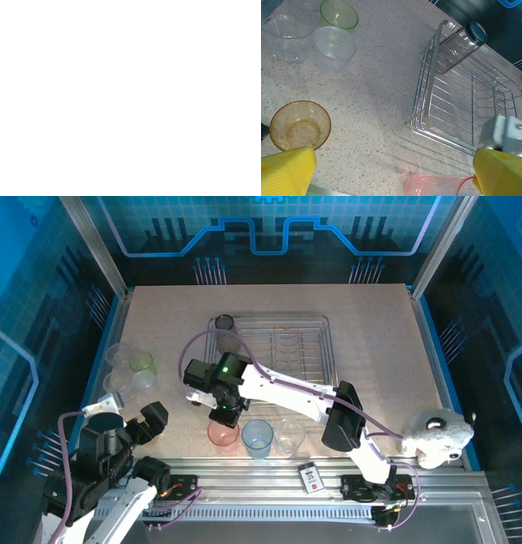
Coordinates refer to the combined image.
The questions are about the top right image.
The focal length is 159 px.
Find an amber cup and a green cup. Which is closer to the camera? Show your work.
Amber cup: at (299, 125), depth ≈ 27.8 cm
Green cup: at (339, 15), depth ≈ 34.9 cm
Comparison: 27.8 < 34.9
Closer: amber cup
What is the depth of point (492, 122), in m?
0.18
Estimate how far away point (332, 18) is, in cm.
35.3
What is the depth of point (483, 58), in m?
0.66
